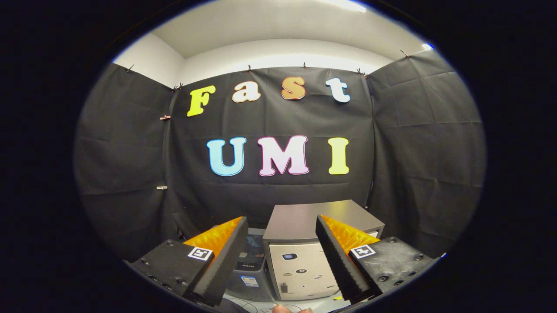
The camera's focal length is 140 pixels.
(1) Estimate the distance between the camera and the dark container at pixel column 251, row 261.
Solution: roughly 457 millimetres
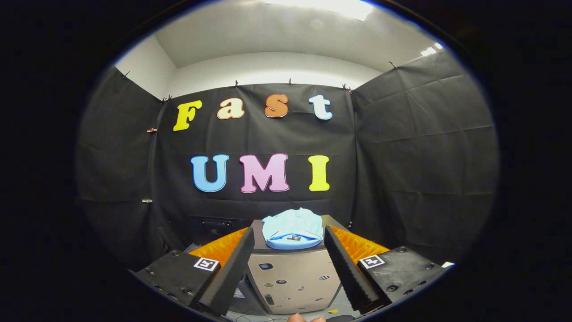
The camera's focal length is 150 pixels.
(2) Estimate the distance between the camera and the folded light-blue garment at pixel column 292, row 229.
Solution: roughly 483 millimetres
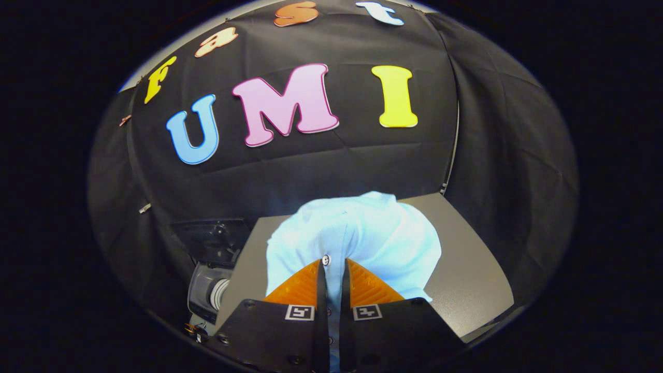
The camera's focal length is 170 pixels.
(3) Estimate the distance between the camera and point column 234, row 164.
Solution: roughly 580 millimetres
